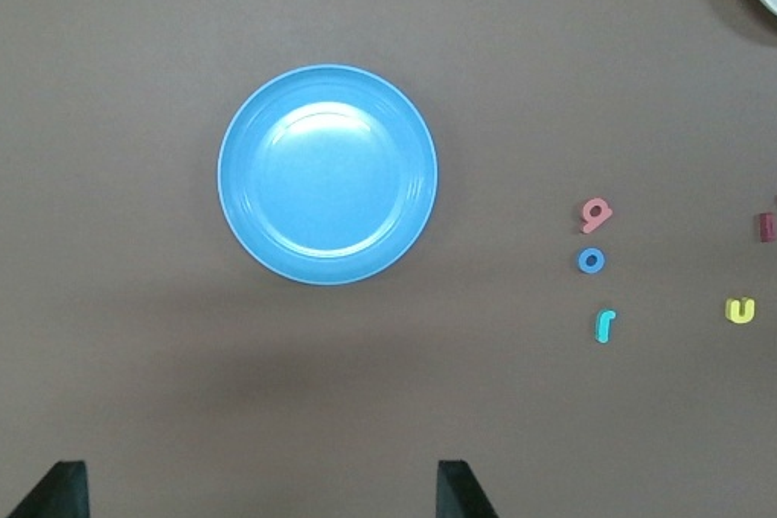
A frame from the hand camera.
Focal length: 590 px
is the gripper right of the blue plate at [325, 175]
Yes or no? No
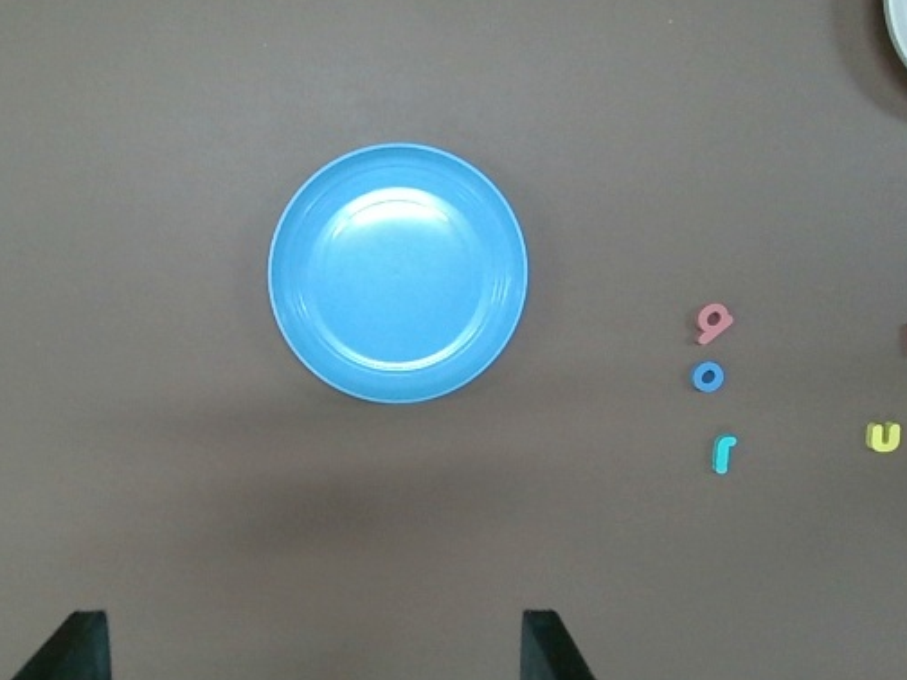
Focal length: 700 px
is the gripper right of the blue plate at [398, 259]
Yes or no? No
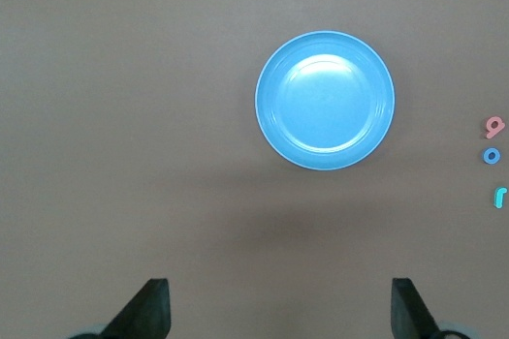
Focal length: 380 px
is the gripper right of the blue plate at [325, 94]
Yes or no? No
